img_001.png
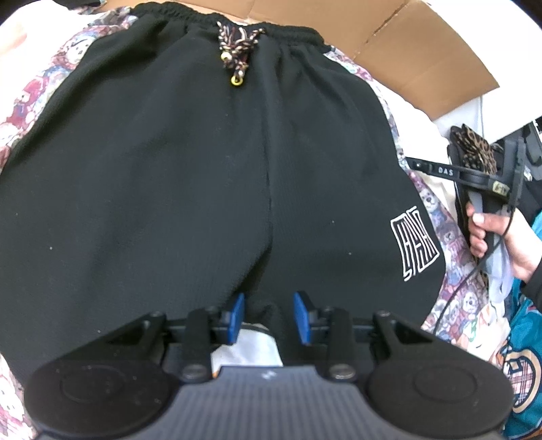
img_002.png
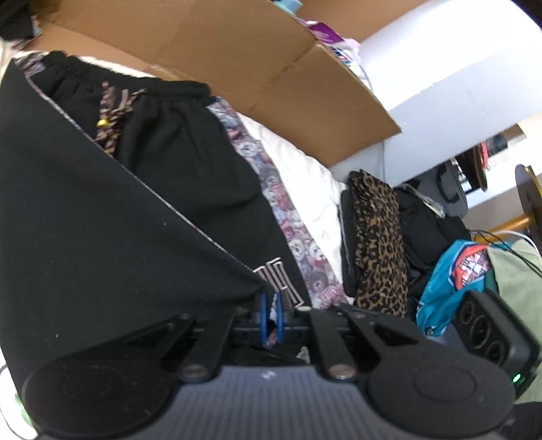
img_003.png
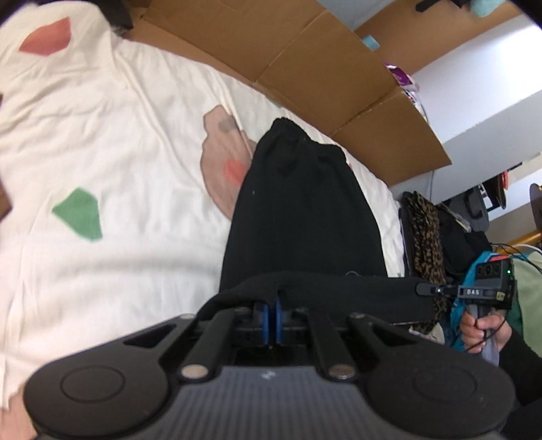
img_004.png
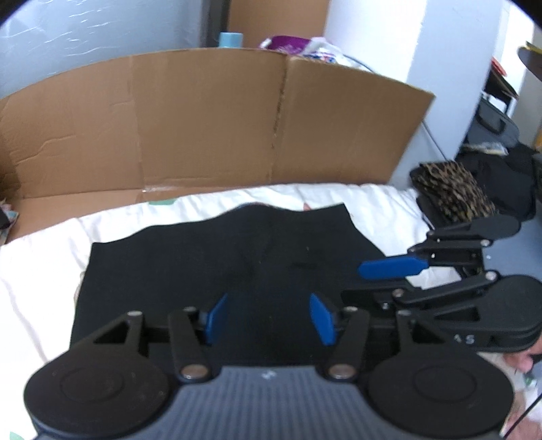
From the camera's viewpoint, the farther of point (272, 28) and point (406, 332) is point (272, 28).
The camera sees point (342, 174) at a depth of 38 cm.
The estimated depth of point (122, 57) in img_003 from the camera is 21 cm.
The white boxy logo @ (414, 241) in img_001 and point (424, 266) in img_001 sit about 3 cm from each other.
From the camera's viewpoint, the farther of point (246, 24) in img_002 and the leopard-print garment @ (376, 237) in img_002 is the leopard-print garment @ (376, 237) in img_002.
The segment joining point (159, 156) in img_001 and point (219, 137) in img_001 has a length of 5 cm.
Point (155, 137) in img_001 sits 14 cm from the camera.
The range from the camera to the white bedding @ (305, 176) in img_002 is 43 cm.
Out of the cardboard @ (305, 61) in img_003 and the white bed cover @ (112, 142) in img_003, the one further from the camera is the cardboard.
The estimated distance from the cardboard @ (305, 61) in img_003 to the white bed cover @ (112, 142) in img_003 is 35 cm.
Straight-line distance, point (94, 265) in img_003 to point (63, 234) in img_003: 4 cm.
